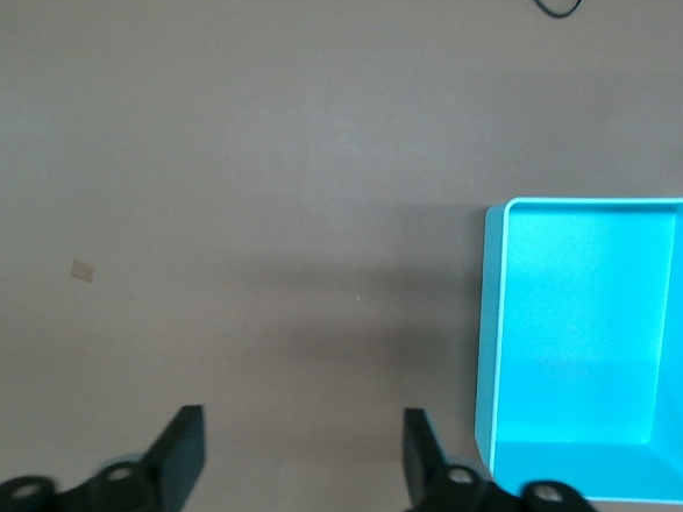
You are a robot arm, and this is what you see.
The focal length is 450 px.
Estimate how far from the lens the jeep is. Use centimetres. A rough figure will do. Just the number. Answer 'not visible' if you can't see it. not visible
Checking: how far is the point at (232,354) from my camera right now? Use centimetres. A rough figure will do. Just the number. 58
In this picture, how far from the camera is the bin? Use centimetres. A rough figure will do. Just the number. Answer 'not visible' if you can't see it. 49
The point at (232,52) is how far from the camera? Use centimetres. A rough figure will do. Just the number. 53
